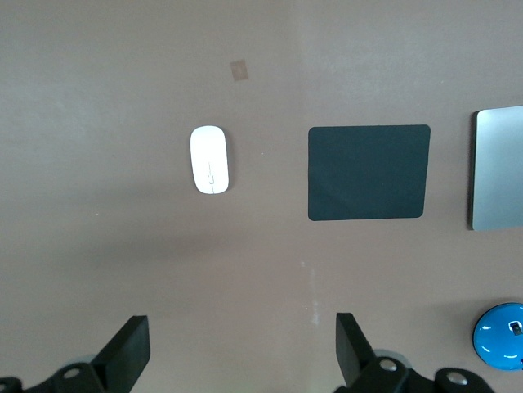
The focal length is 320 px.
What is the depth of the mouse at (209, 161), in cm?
53.2
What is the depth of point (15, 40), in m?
0.486
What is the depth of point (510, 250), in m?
0.584
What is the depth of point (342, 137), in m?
0.529
